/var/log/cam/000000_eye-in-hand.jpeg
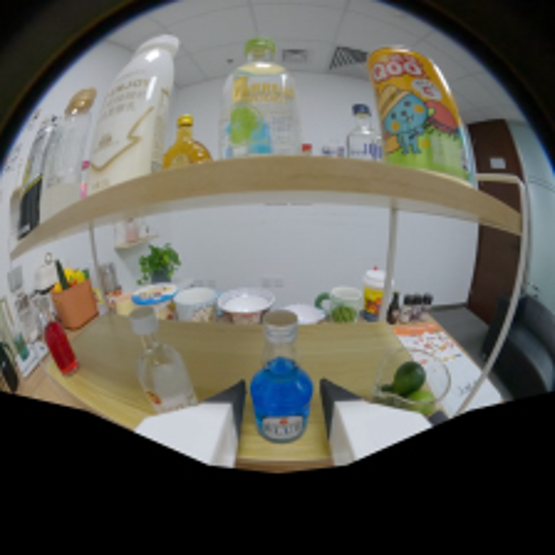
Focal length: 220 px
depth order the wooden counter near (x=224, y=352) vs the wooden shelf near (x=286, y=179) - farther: The wooden counter.
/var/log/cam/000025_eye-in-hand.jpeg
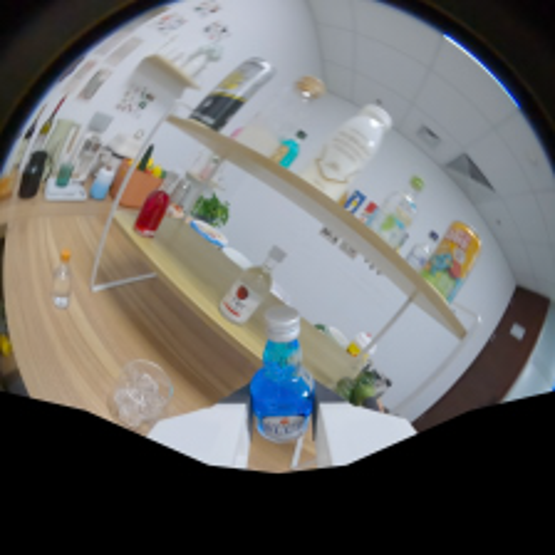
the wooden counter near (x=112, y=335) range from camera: 26 cm.
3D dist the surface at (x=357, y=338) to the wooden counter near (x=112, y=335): 67 cm.
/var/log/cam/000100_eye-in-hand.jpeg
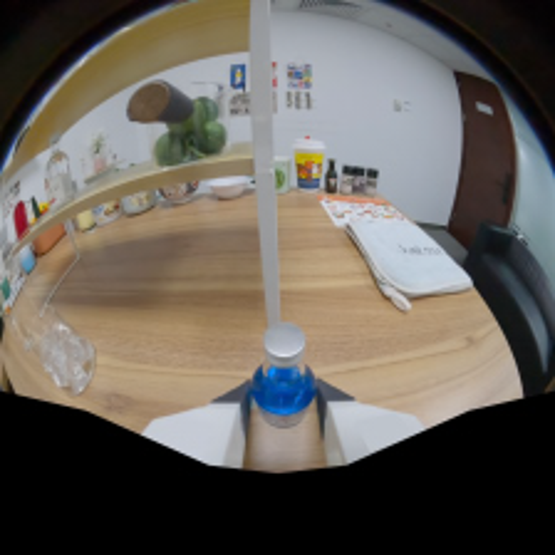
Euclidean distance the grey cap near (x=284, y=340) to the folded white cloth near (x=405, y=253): 28 cm.
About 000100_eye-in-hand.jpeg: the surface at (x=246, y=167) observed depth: 11 cm.
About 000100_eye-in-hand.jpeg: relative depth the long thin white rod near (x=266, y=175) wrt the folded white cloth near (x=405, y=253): -17 cm.
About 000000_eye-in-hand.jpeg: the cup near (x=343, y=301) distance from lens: 54 cm.
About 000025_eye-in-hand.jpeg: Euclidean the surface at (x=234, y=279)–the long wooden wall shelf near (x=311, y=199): 21 cm.
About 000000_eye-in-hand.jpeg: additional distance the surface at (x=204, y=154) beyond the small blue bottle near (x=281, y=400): 7 cm.
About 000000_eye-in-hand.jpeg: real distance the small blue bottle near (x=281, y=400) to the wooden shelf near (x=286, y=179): 11 cm.
